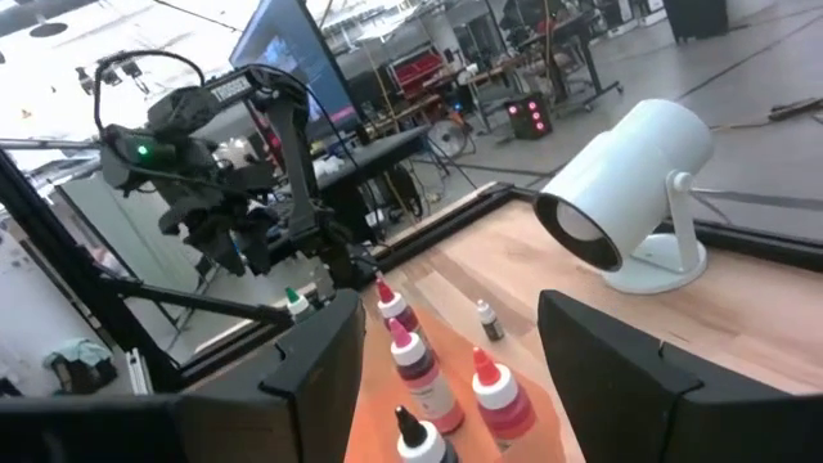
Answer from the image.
Measured at the fingertips, my distance to the pink-topped bottle at <504, 404> is 0.190 m.
